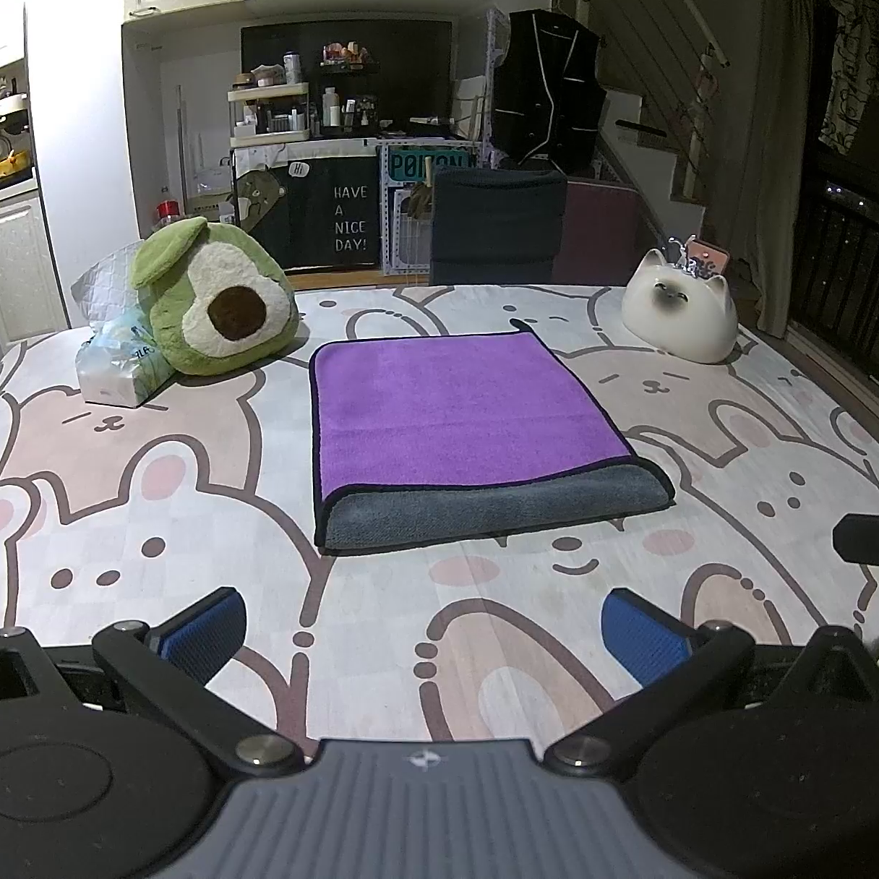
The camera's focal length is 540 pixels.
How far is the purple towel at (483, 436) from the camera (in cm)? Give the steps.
Actual size ~ 29.4 cm
Opposite edges: (314, 447), (617, 429)
Apparent size = sqrt((617 - 314)**2 + (447 - 429)**2) = 304 px
Distance = focal length * actual size / apparent size = 540 * 29.4 / 304 = 52.2 cm
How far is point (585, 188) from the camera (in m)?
1.845
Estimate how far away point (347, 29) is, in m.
1.805
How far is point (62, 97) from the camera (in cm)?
138.4
